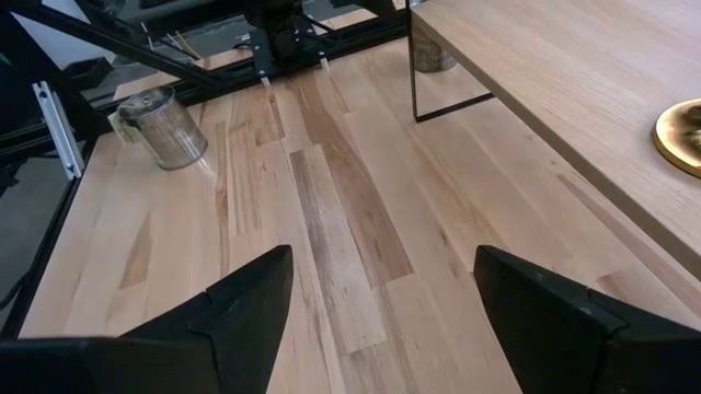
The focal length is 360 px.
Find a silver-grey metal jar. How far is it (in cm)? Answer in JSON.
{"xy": [151, 111], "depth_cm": 46.0}
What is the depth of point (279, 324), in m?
0.093
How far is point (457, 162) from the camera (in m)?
0.419
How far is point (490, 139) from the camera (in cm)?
43.4
